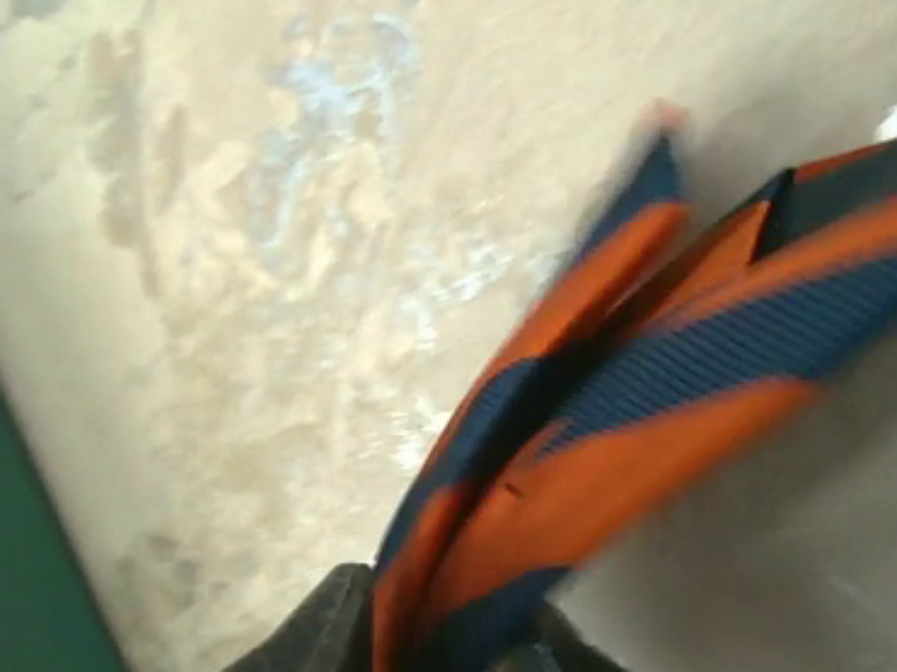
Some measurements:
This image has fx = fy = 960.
**How far to the left or right of where the gripper is pointing is the orange-red navy-striped fabric necktie, in cm? Roughly is fine. Reply in plain English.**
Looks like 3 cm to the right.

